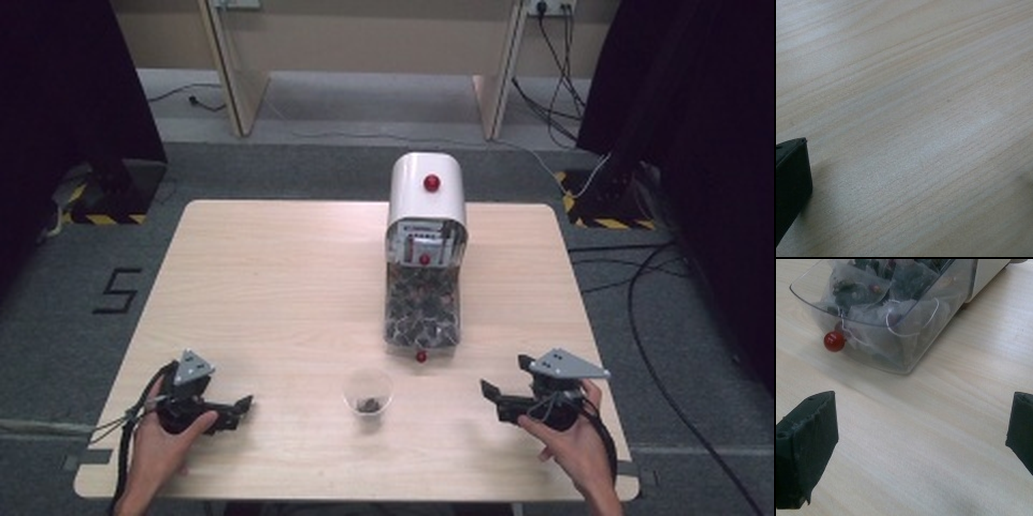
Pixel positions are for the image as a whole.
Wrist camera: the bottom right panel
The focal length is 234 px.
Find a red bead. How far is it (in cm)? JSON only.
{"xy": [834, 340], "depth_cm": 19.2}
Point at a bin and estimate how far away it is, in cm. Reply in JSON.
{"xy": [889, 307], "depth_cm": 17.8}
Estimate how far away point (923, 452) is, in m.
0.163
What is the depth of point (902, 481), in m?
0.151
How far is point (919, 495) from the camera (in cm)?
14.5
